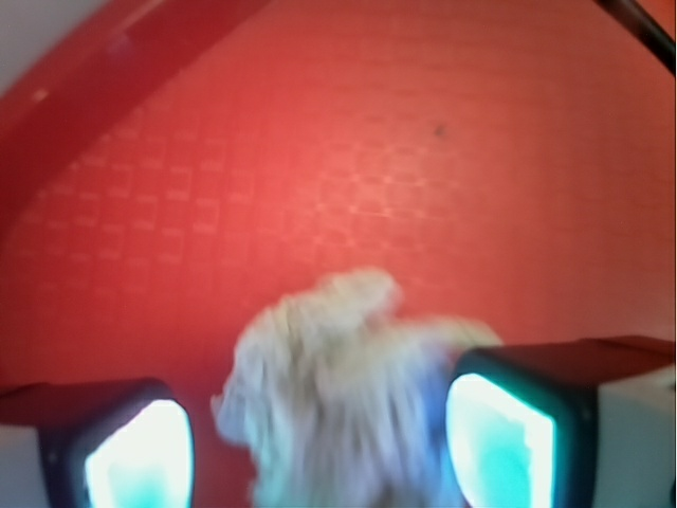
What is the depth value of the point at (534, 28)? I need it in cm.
11.5

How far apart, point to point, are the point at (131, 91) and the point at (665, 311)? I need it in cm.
20.1

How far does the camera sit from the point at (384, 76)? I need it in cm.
11.5

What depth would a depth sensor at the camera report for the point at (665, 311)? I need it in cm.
11.0

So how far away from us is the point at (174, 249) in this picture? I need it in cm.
11.3

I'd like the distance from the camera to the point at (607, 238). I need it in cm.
11.1

